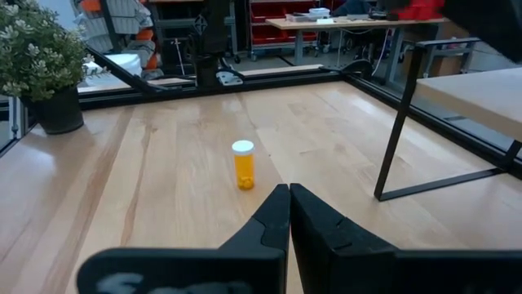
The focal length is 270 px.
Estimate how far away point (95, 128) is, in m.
0.509
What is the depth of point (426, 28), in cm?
289.8
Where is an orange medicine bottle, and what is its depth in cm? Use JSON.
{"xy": [241, 146], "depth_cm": 31.6}
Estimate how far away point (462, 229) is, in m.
0.279
